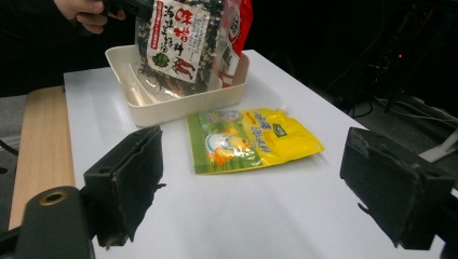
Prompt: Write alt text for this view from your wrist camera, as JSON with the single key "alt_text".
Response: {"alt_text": "A yellow and green packet lies on a white table between black gripper fingers, with more packets in a cream bin behind it."}

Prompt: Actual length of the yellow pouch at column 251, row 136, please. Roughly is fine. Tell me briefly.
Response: 20 cm or so.

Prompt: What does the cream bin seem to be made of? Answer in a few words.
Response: Plastic, it seems

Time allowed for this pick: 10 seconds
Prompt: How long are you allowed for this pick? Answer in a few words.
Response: 10 seconds

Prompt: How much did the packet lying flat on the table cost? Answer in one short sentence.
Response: I can't tell its price from the photo.

